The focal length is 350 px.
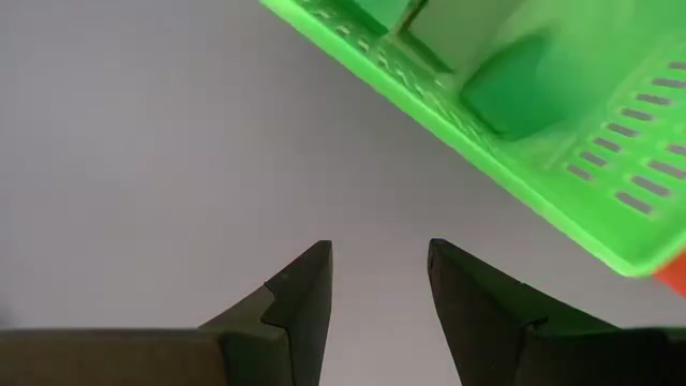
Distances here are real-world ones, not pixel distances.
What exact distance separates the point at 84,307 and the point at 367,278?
0.500 ft

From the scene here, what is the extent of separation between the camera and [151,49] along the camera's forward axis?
134 mm

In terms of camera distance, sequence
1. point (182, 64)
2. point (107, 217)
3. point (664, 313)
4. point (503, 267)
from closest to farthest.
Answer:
point (182, 64)
point (107, 217)
point (503, 267)
point (664, 313)

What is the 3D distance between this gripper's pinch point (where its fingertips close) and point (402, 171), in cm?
6.4

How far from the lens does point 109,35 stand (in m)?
0.131

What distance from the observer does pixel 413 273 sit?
189mm

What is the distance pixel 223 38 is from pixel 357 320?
0.158 metres

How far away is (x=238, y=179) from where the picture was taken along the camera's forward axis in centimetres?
15.9

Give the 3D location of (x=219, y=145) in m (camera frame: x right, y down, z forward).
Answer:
(-0.056, -0.022, 0.152)

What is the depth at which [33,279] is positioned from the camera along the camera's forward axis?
174 millimetres

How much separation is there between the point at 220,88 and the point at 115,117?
0.152ft

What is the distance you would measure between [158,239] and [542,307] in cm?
16.7

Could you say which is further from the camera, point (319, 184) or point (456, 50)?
point (319, 184)

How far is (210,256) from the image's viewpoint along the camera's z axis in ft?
0.576

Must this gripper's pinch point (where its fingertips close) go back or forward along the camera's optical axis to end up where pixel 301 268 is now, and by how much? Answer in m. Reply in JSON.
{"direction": "back", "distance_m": 0.027}

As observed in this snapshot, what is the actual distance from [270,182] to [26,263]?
13.0cm

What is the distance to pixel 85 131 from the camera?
5.72 inches

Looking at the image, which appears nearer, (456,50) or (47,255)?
(456,50)

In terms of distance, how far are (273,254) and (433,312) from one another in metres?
0.099

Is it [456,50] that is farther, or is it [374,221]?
[374,221]

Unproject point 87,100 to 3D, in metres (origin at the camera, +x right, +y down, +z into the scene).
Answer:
(-0.106, -0.039, 0.140)

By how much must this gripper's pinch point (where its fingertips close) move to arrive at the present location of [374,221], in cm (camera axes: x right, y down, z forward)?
(0.4, -0.6, 6.4)

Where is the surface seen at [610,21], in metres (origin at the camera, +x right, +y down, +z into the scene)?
(0.104, -0.068, 0.134)

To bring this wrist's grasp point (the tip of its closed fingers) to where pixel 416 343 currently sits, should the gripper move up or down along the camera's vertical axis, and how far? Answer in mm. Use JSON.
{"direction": "down", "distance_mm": 71}

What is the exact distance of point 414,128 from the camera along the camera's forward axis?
0.508 ft

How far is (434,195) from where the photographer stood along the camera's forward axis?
0.169 metres

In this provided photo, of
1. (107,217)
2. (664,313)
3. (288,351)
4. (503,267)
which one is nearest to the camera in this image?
(288,351)
